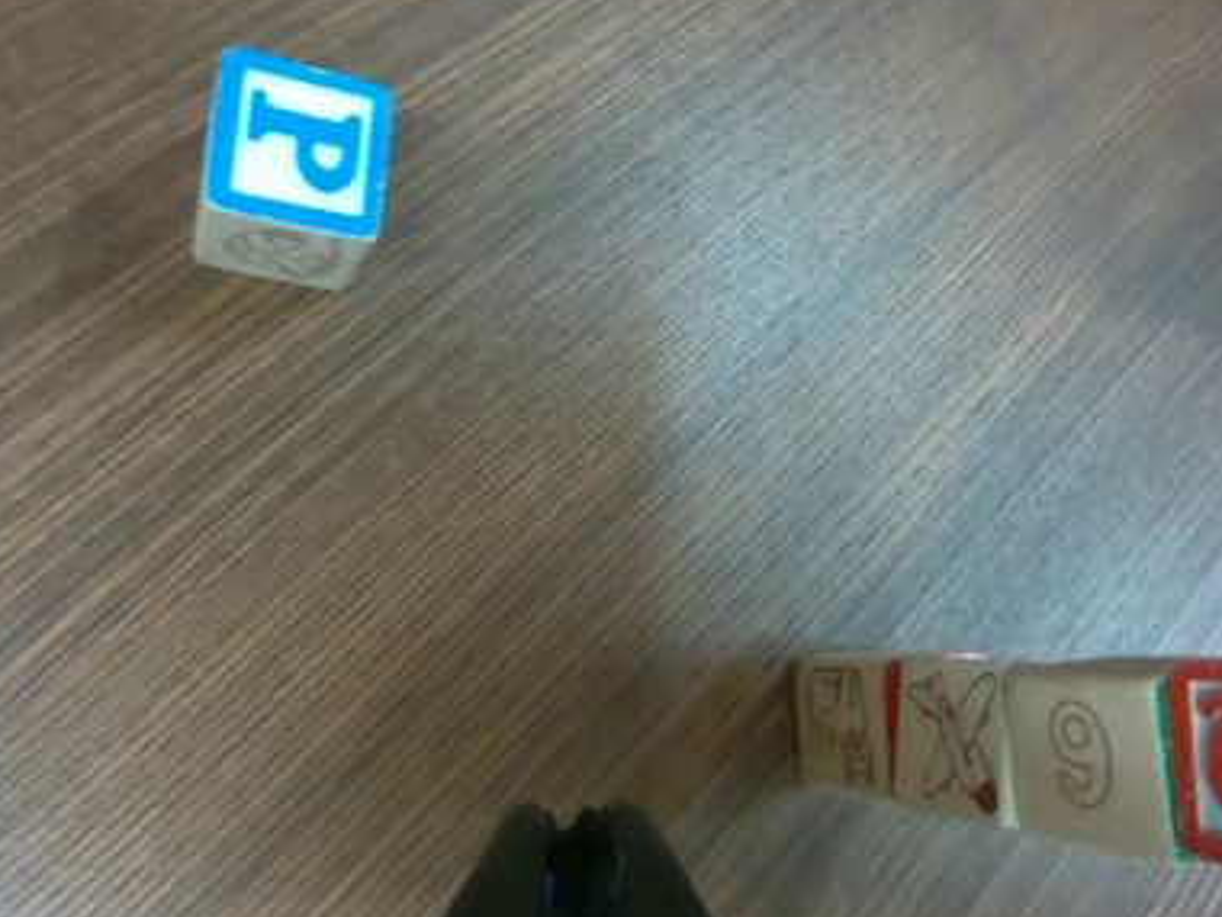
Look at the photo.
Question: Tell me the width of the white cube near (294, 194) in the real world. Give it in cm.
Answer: 3.0 centimeters

